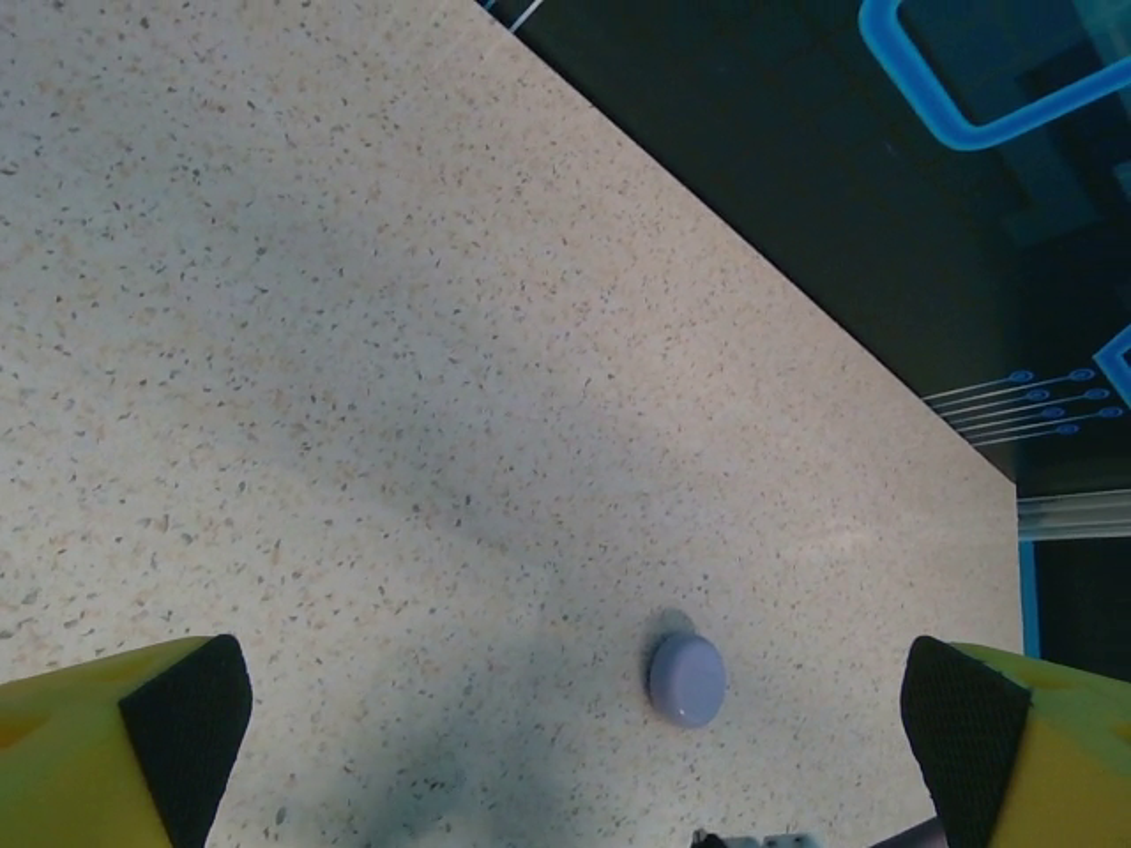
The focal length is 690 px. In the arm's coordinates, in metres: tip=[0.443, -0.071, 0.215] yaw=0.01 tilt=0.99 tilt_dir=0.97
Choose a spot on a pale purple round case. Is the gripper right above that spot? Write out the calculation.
Pale purple round case: at (686, 679)
Spot straight below the gripper: (199, 637)
Gap right in the image ≈ 0.233 m
Gap up in the image ≈ -0.021 m
Image right, in the arm's axes = (cos(yaw), sin(yaw)) = (cos(0.01), sin(0.01)) = (1.000, 0.010)
Image up, in the arm's axes = (-sin(yaw), cos(yaw)) = (-0.010, 1.000)
Move = gap right × image right + gap up × image up = 0.233 × (1.000, 0.010) + (-0.021) × (-0.010, 1.000) = (0.233, -0.019) m
Target = tip + move = (0.443, -0.071) + (0.233, -0.019) = (0.676, -0.090) m
Distance to move = √(0.233² + (-0.019)²) = 0.234 m
Lined up (within 0.02 m)? 0.234 ≥ 0.02, so no
